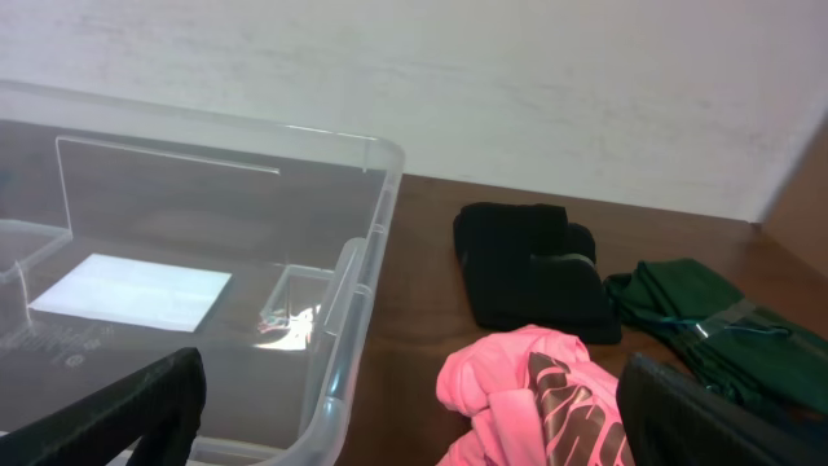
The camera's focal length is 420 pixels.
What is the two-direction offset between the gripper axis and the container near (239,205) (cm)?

To line the gripper up with the container near (239,205) in its own frame, it should move 14.9 cm left and 5.9 cm down.

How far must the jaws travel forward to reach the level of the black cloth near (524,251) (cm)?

The black cloth near (524,251) lies ahead of the gripper tips, along the gripper axis, by 28.6 cm.

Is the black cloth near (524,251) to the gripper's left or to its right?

From the hand's current position, the black cloth near (524,251) is to the right.

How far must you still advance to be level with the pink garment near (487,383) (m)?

Only counting the approach direction, the pink garment near (487,383) is forward of the fingertip plane by 0.123 m.

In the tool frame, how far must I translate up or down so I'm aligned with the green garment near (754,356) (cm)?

In the tool frame, the vertical correction needed to align with the green garment near (754,356) is 14.4 cm down.

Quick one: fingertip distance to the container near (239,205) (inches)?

From the fingertips, the distance to the container near (239,205) comes to 12.2 in.

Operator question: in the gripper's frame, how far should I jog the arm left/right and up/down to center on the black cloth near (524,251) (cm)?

To center the black cloth near (524,251) on the tool axis, the gripper moves 10.7 cm right and 11.3 cm down.

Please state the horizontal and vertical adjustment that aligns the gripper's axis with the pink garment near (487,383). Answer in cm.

In the tool frame, pointing the fingers straight at the pink garment near (487,383) calls for a shift of 4.6 cm right and 12.0 cm down.

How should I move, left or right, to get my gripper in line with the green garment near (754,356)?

To line up with the green garment near (754,356), the gripper must shift right.

